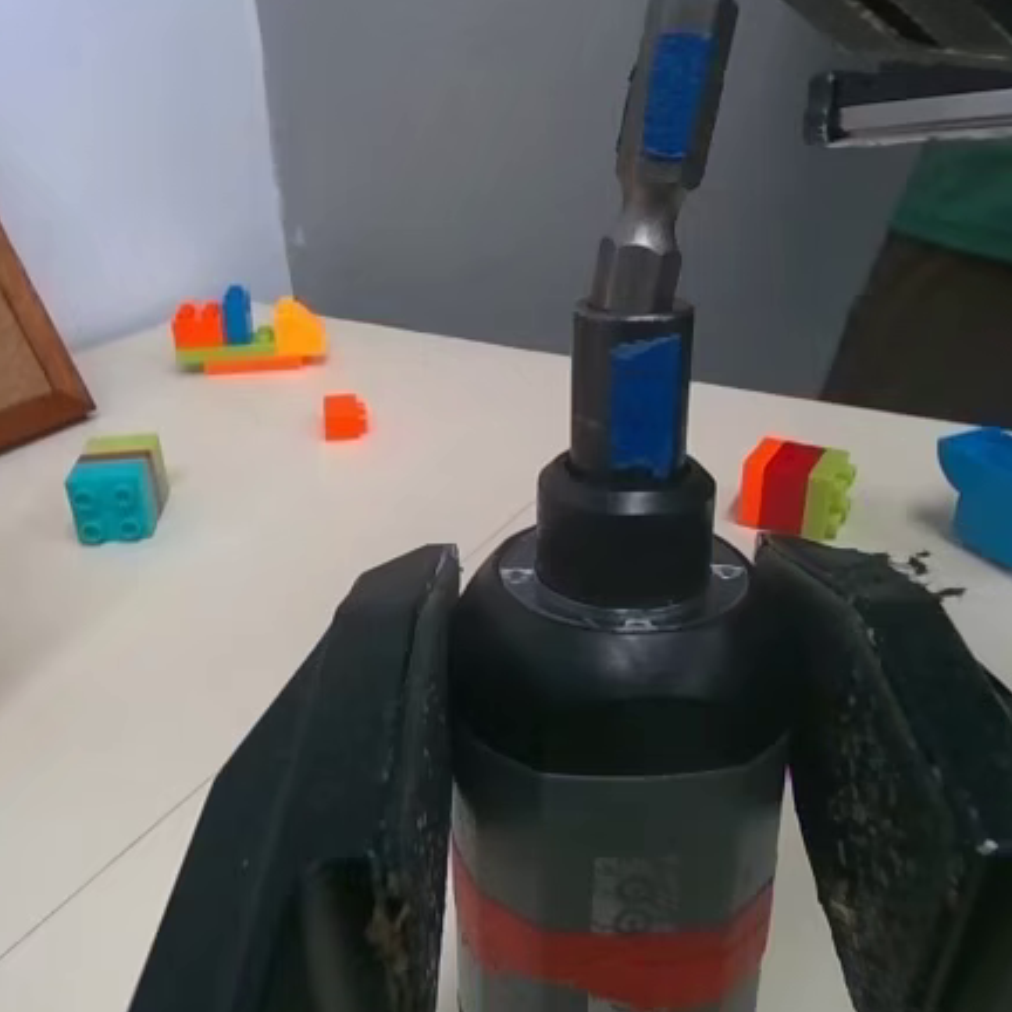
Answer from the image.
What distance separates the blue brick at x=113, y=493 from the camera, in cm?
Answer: 39.6 cm
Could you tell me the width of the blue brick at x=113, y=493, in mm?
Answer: 35 mm
